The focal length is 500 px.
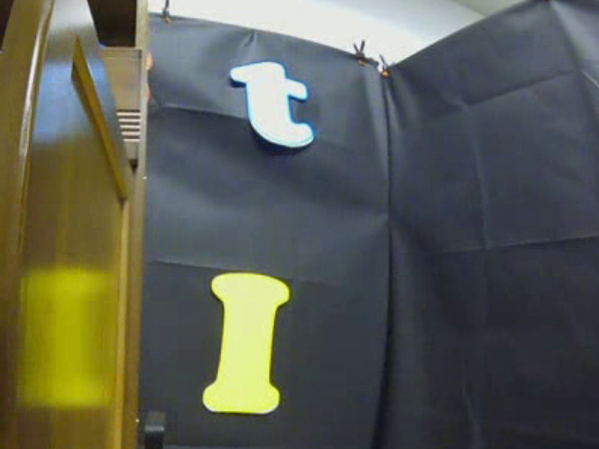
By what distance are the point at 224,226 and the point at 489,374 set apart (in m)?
0.610

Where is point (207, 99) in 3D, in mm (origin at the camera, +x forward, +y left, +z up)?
(1069, 184, 327)

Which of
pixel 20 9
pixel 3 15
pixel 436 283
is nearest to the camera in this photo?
pixel 20 9

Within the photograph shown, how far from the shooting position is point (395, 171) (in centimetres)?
118.2

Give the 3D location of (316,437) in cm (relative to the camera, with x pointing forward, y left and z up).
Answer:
(94.2, -5.9, -49.8)

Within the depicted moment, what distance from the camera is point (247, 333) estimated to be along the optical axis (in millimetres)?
933

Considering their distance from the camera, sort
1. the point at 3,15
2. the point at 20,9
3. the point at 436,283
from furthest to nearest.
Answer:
the point at 436,283, the point at 3,15, the point at 20,9

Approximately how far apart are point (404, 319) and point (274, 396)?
0.346 meters

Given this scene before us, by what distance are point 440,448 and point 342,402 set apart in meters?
0.245

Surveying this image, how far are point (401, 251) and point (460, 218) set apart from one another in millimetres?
178

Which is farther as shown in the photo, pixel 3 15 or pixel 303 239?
pixel 303 239

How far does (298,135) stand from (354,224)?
256 millimetres

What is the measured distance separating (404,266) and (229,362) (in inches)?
18.21

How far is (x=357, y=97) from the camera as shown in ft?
4.071

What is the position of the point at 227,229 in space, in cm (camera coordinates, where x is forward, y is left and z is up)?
(97.9, 14.4, -1.1)

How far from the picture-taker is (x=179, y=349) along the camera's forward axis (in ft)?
2.865

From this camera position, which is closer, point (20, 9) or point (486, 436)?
point (20, 9)

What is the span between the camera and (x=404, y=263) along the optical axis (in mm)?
1089

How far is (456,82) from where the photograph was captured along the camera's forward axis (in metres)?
1.055

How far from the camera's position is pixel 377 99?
1.259 m

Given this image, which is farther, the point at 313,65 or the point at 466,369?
the point at 313,65

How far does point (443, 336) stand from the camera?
0.953 meters

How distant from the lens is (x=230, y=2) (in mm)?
1271
